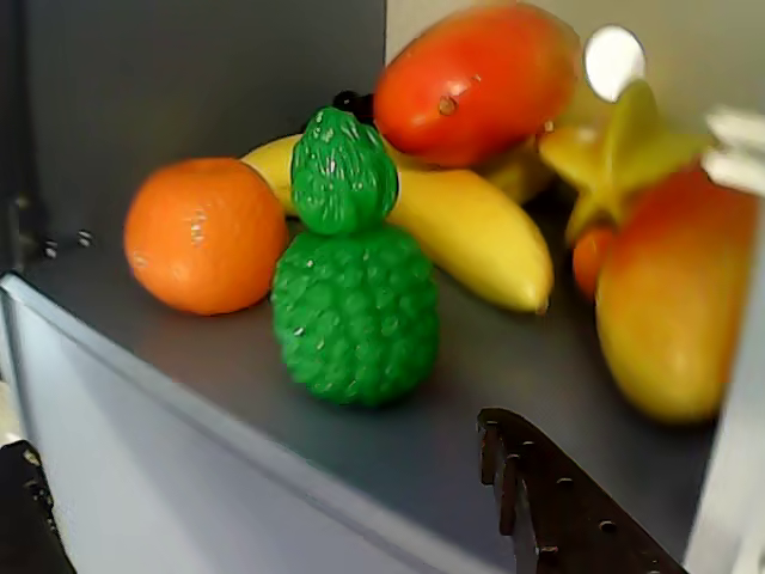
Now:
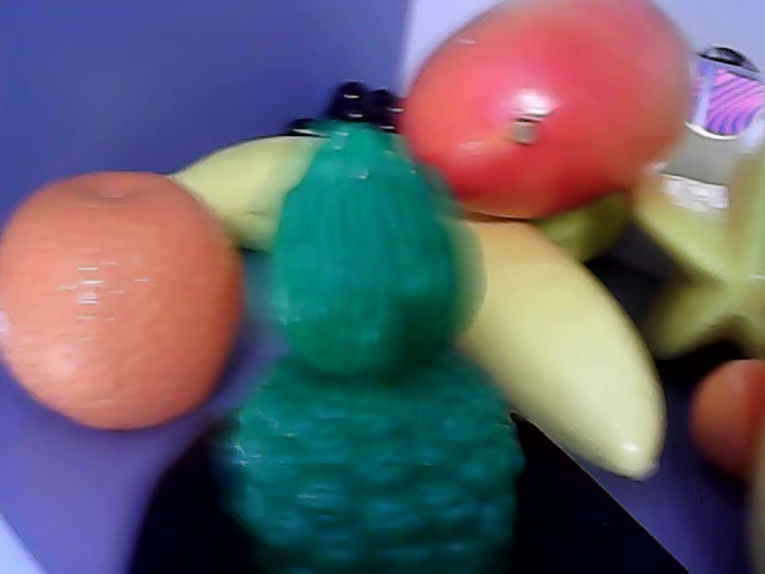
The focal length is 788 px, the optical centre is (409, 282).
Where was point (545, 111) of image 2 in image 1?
[462, 92]
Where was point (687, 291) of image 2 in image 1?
[577, 202]
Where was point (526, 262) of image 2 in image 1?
[463, 191]
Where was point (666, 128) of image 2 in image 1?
[553, 94]
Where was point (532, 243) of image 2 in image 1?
[468, 180]
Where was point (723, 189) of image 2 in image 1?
[596, 129]
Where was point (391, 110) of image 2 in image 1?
[371, 105]
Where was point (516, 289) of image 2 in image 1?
[457, 209]
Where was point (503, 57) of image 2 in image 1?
[432, 60]
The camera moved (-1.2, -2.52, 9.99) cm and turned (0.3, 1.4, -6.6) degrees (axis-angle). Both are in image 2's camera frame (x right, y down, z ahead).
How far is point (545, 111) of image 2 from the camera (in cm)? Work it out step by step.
Match in image 1: (462, 92)
Lens distortion: small
Without the rotation = (462, 92) rotated by (-0.3, -1.4, 6.6) degrees = (464, 103)
Parallax in x = 464 - 545 = -81 px
Pixels from centre = 464 - 409 = 55 px
Depth = (focal length * move right - pixels from centre * move ahead) / parallax = (788 * (-1.2) - 55 * 9.99) / (-81) = (-945.6 - 549.45) / (-81) = -1495.05 / (-81) = 18.5 cm
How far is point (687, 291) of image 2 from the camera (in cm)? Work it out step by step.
Match in image 1: (577, 202)
Lens distortion: small
Without the rotation = (577, 202) rotated by (-0.3, -1.4, 6.6) degrees = (565, 225)
Parallax in x = 565 - 687 = -122 px
Pixels from centre = 565 - 409 = 156 px
Depth = (focal length * move right - pixels from centre * move ahead) / parallax = (788 * (-1.2) - 156 * 9.99) / (-122) = (-945.6 - 1558.44) / (-122) = -2504.04 / (-122) = 20.5 cm
